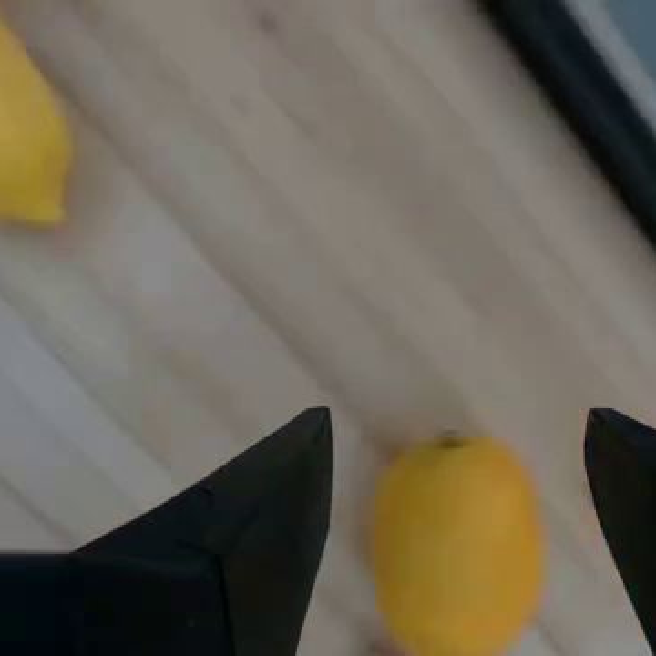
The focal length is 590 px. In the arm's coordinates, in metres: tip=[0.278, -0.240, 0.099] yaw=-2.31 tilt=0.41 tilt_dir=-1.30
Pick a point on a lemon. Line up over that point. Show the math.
Lemon: pixel (456, 543)
Going straight down, the gripper lands at: (375, 380)
Offset right in the image ≈ 0.016 m
Offset up in the image ≈ -0.043 m
Image right, in the arm's axes = (cos(yaw), sin(yaw)) = (cos(-2.31), sin(-2.31)) = (-0.674, -0.739)
Image up, in the arm's axes = (-sin(yaw), cos(yaw)) = (0.739, -0.674)
Move = offset right × image right + offset up × image up = 0.016 × (-0.674, -0.739) + (-0.043) × (0.739, -0.674) = (-0.043, 0.017) m
New position = tip + move = (0.278, -0.240) + (-0.043, 0.017) = (0.235, -0.223) m
Length of the move = √((-0.043)² + 0.017²) = 0.046 m
Lined up before moving (within 0.02 m)? 0.046 ≥ 0.02, so no
